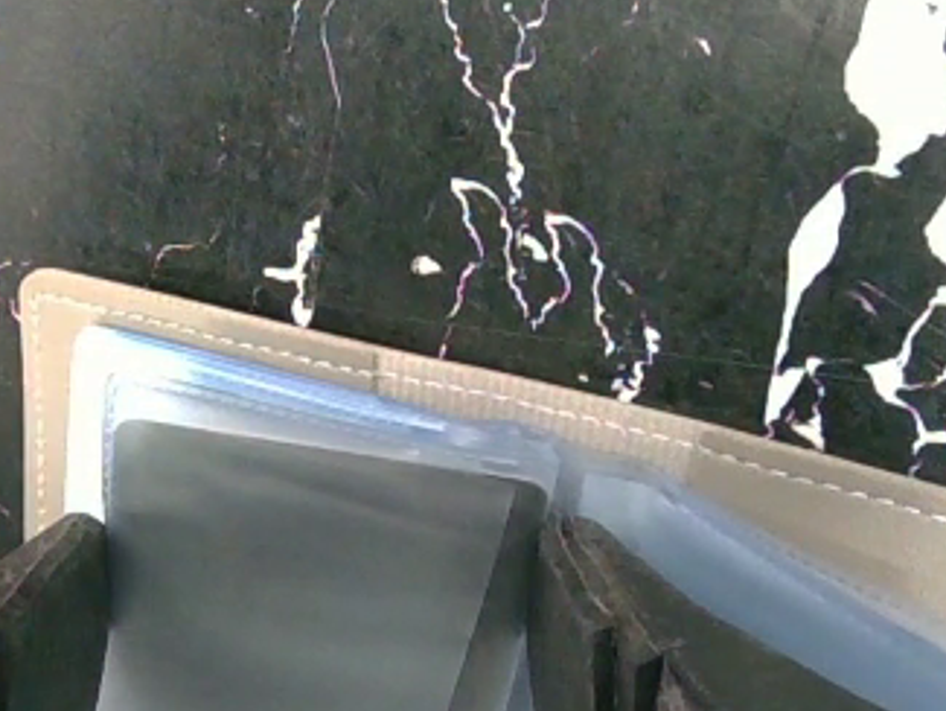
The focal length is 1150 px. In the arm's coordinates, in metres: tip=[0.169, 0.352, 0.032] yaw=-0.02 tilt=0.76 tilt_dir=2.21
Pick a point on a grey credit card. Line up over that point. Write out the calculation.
Grey credit card: pixel (301, 692)
Where the gripper would land: (324, 536)
Gap right in the picture ≈ -0.002 m
Gap up in the picture ≈ -0.021 m
Picture right, in the arm's axes = (cos(yaw), sin(yaw)) = (cos(-0.02), sin(-0.02)) = (1.000, -0.020)
Picture up, in the arm's axes = (-sin(yaw), cos(yaw)) = (0.020, 1.000)
Move = gap right × picture right + gap up × picture up = -0.002 × (1.000, -0.020) + (-0.021) × (0.020, 1.000) = (-0.002, -0.021) m
Goal = tip + move = (0.169, 0.352) + (-0.002, -0.021) = (0.167, 0.331) m
Distance to move = √((-0.002)² + (-0.021)²) = 0.021 m
Lined up before the move (within 0.02 m)? 0.021 ≥ 0.02, so no
